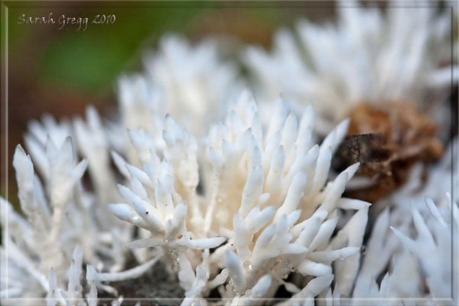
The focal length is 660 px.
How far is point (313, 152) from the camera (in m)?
0.089
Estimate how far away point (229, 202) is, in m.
0.093
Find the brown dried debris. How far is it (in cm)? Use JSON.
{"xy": [387, 145], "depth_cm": 10.7}
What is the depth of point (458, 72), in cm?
11.9
